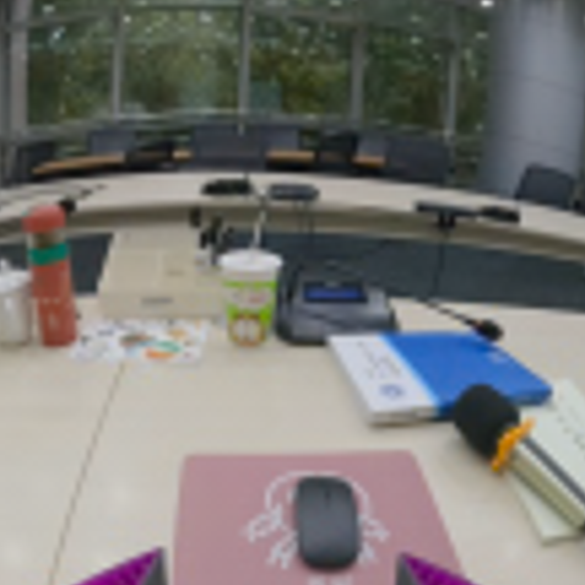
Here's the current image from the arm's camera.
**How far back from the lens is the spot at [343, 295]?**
81.9 cm.

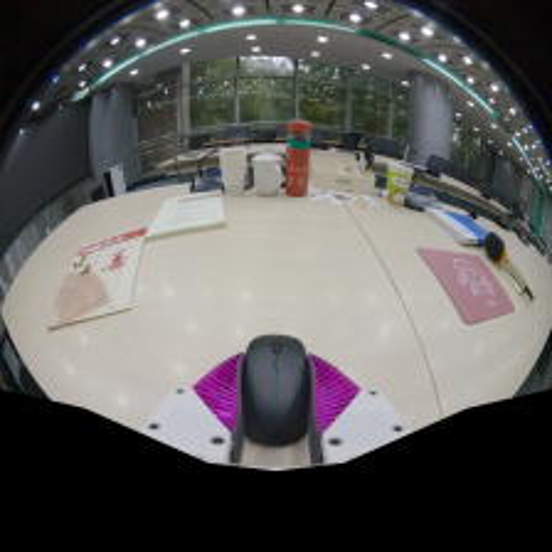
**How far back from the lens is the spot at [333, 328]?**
23.6 cm.

